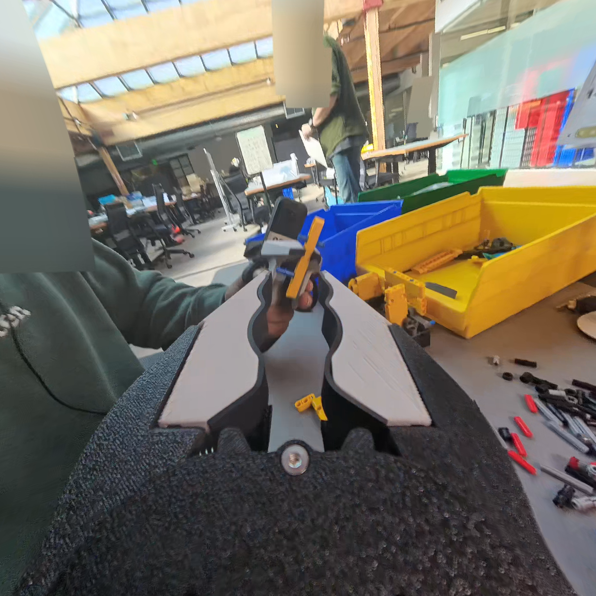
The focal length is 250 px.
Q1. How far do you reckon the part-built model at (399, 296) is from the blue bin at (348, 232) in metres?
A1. 0.20 m

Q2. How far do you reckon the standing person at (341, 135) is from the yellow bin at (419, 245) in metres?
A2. 1.89 m

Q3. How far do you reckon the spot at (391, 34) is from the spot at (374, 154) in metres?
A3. 3.45 m

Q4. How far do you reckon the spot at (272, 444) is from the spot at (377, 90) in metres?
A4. 5.71 m

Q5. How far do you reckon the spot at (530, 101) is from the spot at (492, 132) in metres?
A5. 0.69 m

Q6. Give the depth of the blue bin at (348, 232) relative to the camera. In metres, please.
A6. 0.44 m

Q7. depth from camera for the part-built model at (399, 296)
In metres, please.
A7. 0.27 m

